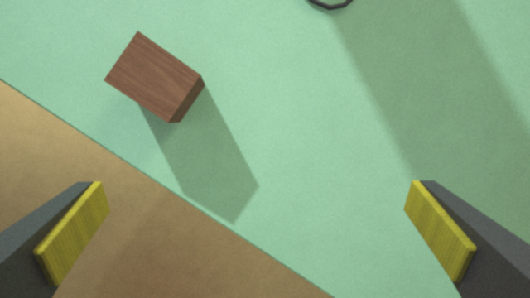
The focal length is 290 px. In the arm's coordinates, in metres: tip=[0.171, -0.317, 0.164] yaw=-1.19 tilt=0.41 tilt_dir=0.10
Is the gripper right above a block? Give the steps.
Block: pixel (156, 79)
Where the gripper would land: (236, 149)
Gap right in the image: about -0.051 m
Gap up in the image: about 0.048 m
Image right, in the arm's axes = (cos(yaw), sin(yaw)) = (cos(-1.19), sin(-1.19)) = (0.372, -0.928)
Image up, in the arm's axes = (-sin(yaw), cos(yaw)) = (0.928, 0.372)
Move = gap right * image right + gap up * image up = -0.051 * (0.372, -0.928) + 0.048 * (0.928, 0.372) = (0.026, 0.065) m
New position = tip + move = (0.171, -0.317) + (0.026, 0.065) = (0.197, -0.252) m
Length of the move = sqrt(0.026^2 + 0.065^2) = 0.070 m
Lined up (within 0.02 m)? 0.070 >= 0.02, so no
